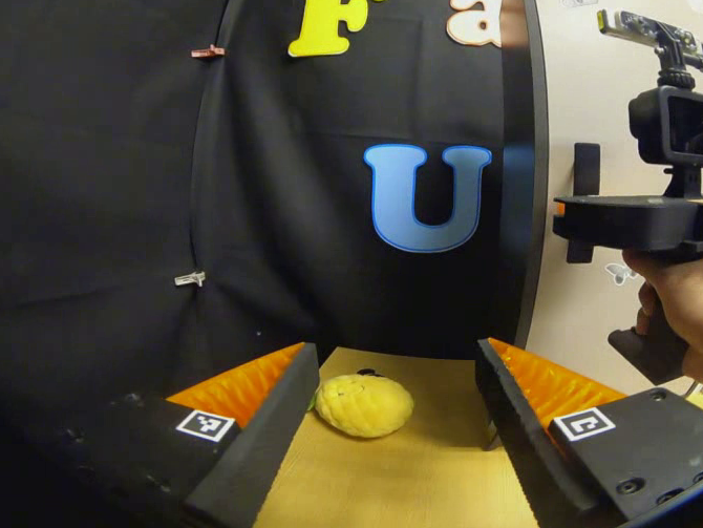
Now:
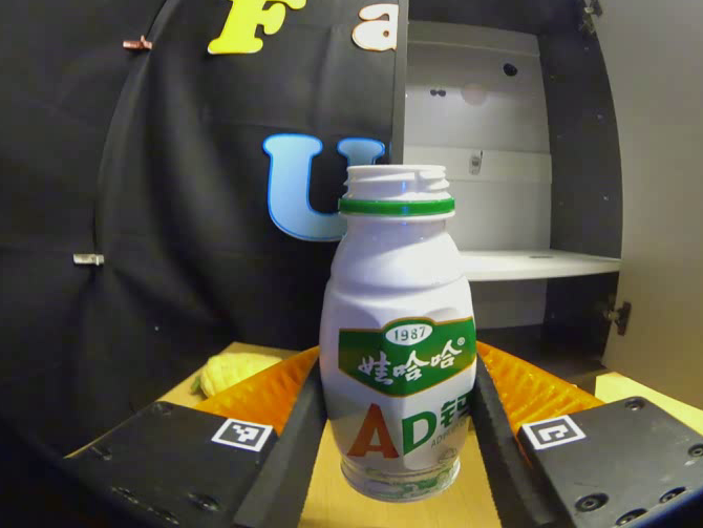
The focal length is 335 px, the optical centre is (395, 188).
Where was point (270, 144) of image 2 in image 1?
[370, 155]
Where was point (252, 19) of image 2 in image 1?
[332, 15]
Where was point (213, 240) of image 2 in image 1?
[317, 254]
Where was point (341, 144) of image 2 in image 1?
[446, 153]
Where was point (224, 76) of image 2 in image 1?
[310, 81]
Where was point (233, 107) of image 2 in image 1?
[325, 116]
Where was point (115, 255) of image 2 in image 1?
[217, 271]
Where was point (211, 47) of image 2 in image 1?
[291, 50]
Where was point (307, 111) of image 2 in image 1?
[407, 117]
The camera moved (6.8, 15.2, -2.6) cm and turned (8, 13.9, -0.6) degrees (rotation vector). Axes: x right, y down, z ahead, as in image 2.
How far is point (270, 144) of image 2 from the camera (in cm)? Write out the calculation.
Same point in image 1: (370, 155)
Lens distortion: too large to triangulate
Depth by eye: about 82.5 cm
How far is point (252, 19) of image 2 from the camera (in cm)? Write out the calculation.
Same point in image 1: (332, 15)
Lens distortion: too large to triangulate
Depth by eye: about 86.4 cm
